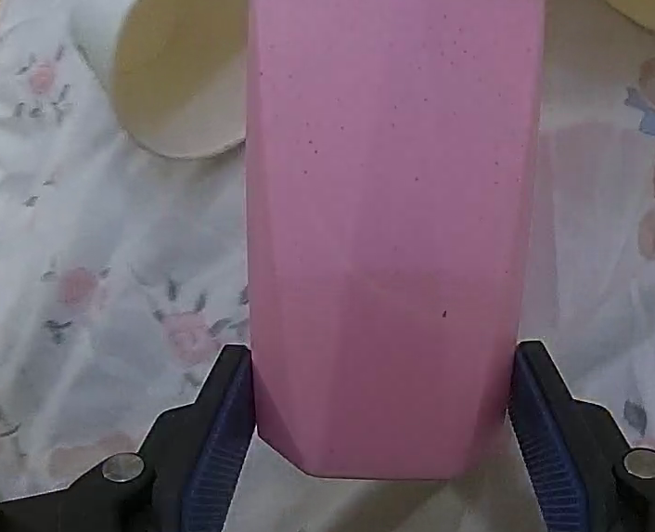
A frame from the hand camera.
Estimate how far point <14, 378> lies from point <534, 418> in the physical scene. Use centimetres. Just the number.
25.0
How far into the scene is point <512, 371>, counting from the camera, in centimetres? Just the number.
10.6
Point <424, 107> is how far from the camera, in centimetres? Just the number.
9.1
